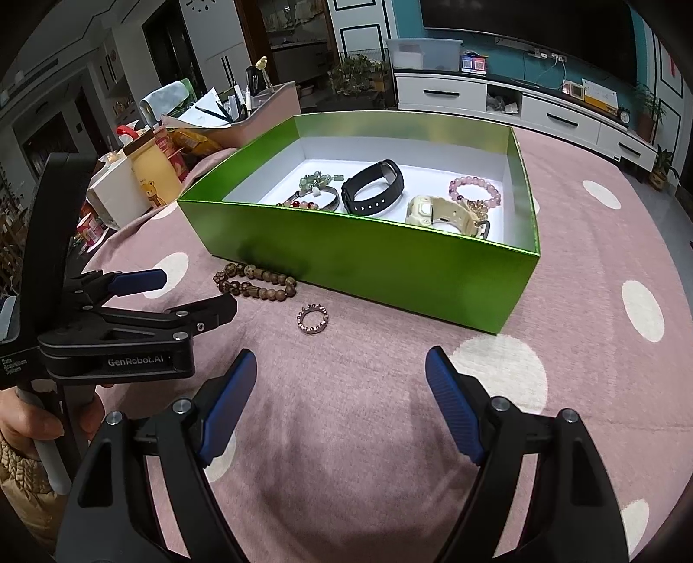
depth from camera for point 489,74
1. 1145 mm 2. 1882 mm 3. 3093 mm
1. 1145 mm
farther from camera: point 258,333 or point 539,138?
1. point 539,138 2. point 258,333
1. point 539,138
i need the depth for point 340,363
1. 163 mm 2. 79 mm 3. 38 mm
1. 163 mm
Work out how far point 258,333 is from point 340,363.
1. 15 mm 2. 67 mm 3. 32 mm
2. 67 mm
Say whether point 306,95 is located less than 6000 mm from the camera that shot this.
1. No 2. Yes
2. Yes
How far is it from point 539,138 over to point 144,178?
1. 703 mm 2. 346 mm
1. 703 mm
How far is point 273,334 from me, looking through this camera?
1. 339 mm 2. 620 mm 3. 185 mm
3. 185 mm
